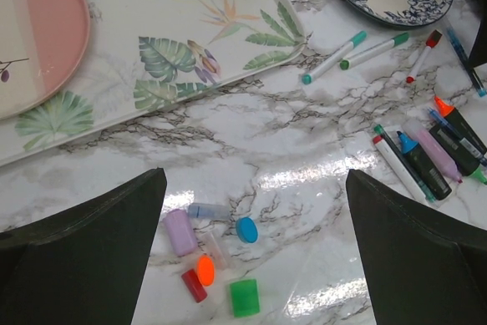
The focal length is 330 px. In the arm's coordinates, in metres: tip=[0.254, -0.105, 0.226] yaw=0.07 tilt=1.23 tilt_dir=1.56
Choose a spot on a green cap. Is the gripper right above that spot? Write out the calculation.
Green cap: pixel (244, 290)
Going straight down, the gripper lands at: (219, 220)
Error right in the picture ≈ 0.027 m
Error up in the picture ≈ -0.066 m
Picture right, in the arm's axes = (cos(yaw), sin(yaw)) = (cos(0.07), sin(0.07)) = (0.998, 0.070)
Picture up, in the arm's axes = (-sin(yaw), cos(yaw)) = (-0.070, 0.998)
Move = error right · picture right + error up · picture up = 0.027 · (0.998, 0.070) + (-0.066) · (-0.070, 0.998) = (0.032, -0.064) m
New position = tip + move = (0.254, -0.105) + (0.032, -0.064) = (0.286, -0.169) m
Length of the move = √(0.032² + (-0.064)²) = 0.072 m
Lined up (within 0.02 m)? 0.072 ≥ 0.02, so no
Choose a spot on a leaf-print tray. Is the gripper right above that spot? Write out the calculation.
Leaf-print tray: pixel (180, 28)
Going straight down, the gripper lands at: (219, 220)
Error right in the picture ≈ -0.059 m
Error up in the picture ≈ 0.221 m
Picture right, in the arm's axes = (cos(yaw), sin(yaw)) = (cos(0.07), sin(0.07)) = (0.998, 0.070)
Picture up, in the arm's axes = (-sin(yaw), cos(yaw)) = (-0.070, 0.998)
Move = error right · picture right + error up · picture up = -0.059 · (0.998, 0.070) + 0.221 · (-0.070, 0.998) = (-0.074, 0.216) m
New position = tip + move = (0.254, -0.105) + (-0.074, 0.216) = (0.180, 0.111) m
Length of the move = √((-0.074)² + 0.216²) = 0.228 m
Lined up (within 0.02 m)? 0.228 ≥ 0.02, so no
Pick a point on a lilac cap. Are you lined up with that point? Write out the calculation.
Lilac cap: pixel (177, 223)
Going straight down, the gripper lands at: (219, 220)
Error right in the picture ≈ -0.040 m
Error up in the picture ≈ -0.005 m
Picture right, in the arm's axes = (cos(yaw), sin(yaw)) = (cos(0.07), sin(0.07)) = (0.998, 0.070)
Picture up, in the arm's axes = (-sin(yaw), cos(yaw)) = (-0.070, 0.998)
Move = error right · picture right + error up · picture up = -0.040 · (0.998, 0.070) + (-0.005) · (-0.070, 0.998) = (-0.040, -0.008) m
New position = tip + move = (0.254, -0.105) + (-0.040, -0.008) = (0.214, -0.113) m
Length of the move = √((-0.040)² + (-0.008)²) = 0.041 m
Lined up (within 0.02 m)? 0.041 ≥ 0.02, so no
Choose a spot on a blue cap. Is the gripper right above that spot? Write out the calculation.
Blue cap: pixel (407, 144)
Going straight down, the gripper lands at: (219, 220)
Error right in the picture ≈ 0.227 m
Error up in the picture ≈ 0.096 m
Picture right, in the arm's axes = (cos(yaw), sin(yaw)) = (cos(0.07), sin(0.07)) = (0.998, 0.070)
Picture up, in the arm's axes = (-sin(yaw), cos(yaw)) = (-0.070, 0.998)
Move = error right · picture right + error up · picture up = 0.227 · (0.998, 0.070) + 0.096 · (-0.070, 0.998) = (0.220, 0.112) m
New position = tip + move = (0.254, -0.105) + (0.220, 0.112) = (0.474, 0.007) m
Length of the move = √(0.220² + 0.112²) = 0.247 m
Lined up (within 0.02 m)? 0.247 ≥ 0.02, so no
